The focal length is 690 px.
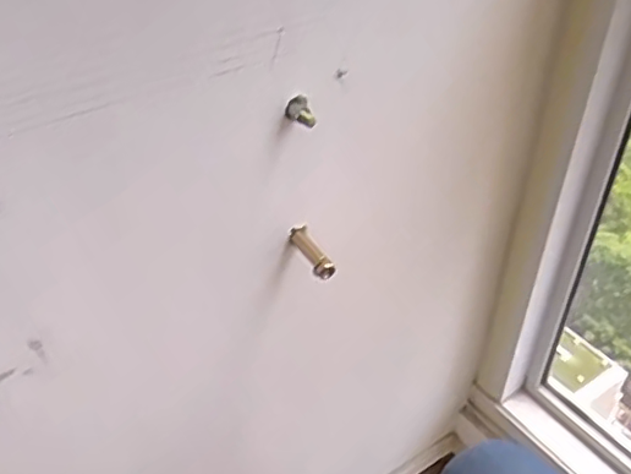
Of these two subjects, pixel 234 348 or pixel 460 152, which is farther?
pixel 460 152

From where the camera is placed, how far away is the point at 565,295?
3.069 ft

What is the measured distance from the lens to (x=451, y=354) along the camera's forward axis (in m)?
0.978

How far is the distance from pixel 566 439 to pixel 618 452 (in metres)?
0.068

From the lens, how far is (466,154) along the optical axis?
0.820 m

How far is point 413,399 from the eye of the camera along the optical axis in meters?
0.999

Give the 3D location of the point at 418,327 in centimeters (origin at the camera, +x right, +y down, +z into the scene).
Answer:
(14.2, 12.5, 94.3)

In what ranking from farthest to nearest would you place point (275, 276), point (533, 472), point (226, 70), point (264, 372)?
1. point (264, 372)
2. point (275, 276)
3. point (533, 472)
4. point (226, 70)

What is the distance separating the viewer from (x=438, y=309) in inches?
36.54

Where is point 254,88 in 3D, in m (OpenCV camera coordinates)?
(-0.047, -0.116, 0.538)

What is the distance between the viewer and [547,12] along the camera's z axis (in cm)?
68.8

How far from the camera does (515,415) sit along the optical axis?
0.992 m

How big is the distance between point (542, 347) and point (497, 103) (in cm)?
38.8

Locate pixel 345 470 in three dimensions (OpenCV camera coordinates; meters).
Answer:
(0.044, 0.341, 0.993)

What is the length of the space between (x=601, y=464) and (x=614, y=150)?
1.458ft

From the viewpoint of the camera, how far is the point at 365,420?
98.5 cm

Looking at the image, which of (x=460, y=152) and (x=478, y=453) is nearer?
(x=478, y=453)

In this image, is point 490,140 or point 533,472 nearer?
point 533,472

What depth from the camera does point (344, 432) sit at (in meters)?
0.974

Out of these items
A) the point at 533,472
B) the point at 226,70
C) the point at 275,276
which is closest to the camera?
the point at 226,70

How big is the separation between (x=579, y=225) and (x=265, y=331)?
1.327 ft

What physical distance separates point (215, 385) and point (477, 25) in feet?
1.565

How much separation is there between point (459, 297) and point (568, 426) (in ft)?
0.839
